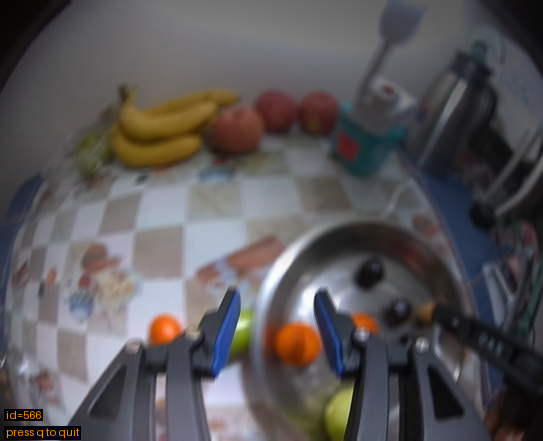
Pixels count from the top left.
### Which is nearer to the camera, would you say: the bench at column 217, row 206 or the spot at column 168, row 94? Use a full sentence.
The bench at column 217, row 206 and the spot at column 168, row 94 differ in depth, and the closer of them is the bench at column 217, row 206.

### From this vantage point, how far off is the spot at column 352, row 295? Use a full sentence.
The spot at column 352, row 295 sits 19.4 centimetres from the camera.

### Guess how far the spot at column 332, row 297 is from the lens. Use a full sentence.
The camera's distance to the spot at column 332, row 297 comes out to 19.1 centimetres.

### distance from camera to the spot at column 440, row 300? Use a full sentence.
The range from the camera to the spot at column 440, row 300 is 17.9 centimetres.

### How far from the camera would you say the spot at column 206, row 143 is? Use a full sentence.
The spot at column 206, row 143 lies at roughly 29.4 centimetres from the camera.

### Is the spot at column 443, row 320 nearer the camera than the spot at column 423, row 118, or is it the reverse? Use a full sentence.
Looking at the spot at column 443, row 320 and the spot at column 423, row 118, the camera sits closer to the spot at column 443, row 320.

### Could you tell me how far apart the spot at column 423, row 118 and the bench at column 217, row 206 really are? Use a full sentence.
Taking depth into account, the spot at column 423, row 118 and the bench at column 217, row 206 are 38.3 centimetres apart.

